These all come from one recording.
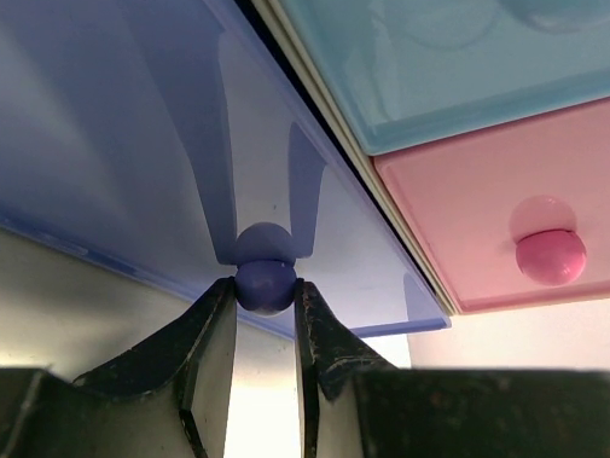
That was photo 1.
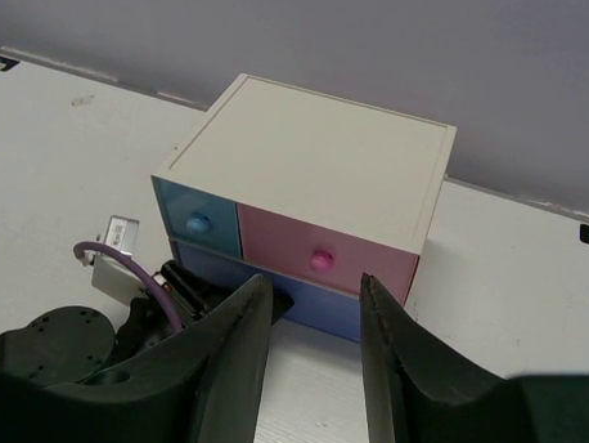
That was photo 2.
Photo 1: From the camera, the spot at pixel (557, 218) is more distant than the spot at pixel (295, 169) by 3.6 cm.
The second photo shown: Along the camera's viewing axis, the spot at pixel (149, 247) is 58.2 cm out.
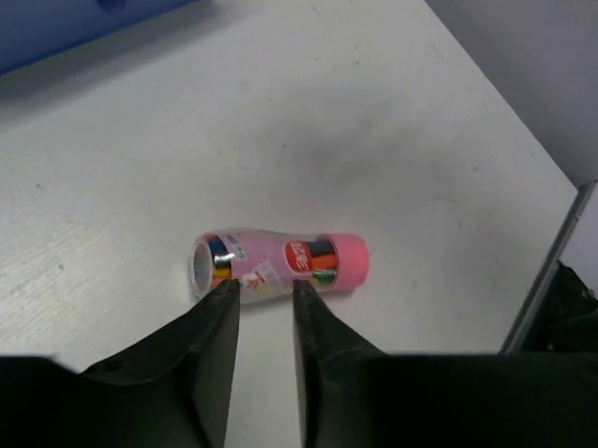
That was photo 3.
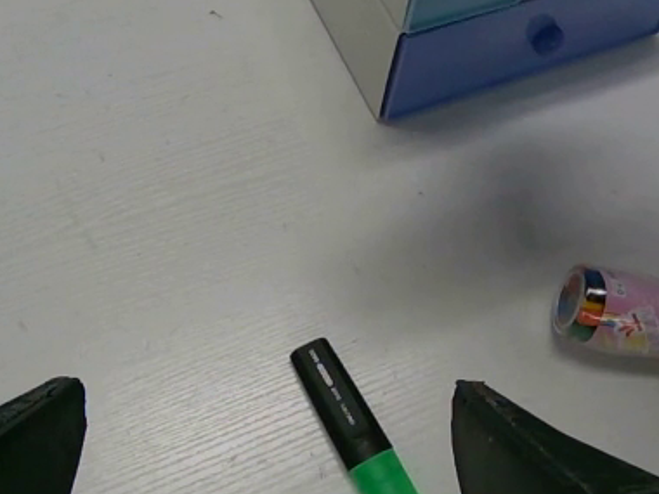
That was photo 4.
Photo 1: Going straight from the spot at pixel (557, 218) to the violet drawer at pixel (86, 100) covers 12.1 cm.
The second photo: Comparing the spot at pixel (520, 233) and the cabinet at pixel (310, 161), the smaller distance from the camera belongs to the cabinet at pixel (310, 161).
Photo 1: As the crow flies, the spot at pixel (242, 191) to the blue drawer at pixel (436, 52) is 4.9 cm.
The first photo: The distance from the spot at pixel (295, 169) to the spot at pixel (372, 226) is 3.6 cm.
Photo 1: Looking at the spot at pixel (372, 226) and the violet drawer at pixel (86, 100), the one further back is the spot at pixel (372, 226).
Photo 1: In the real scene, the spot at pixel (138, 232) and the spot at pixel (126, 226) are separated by 0.4 cm, point to point.
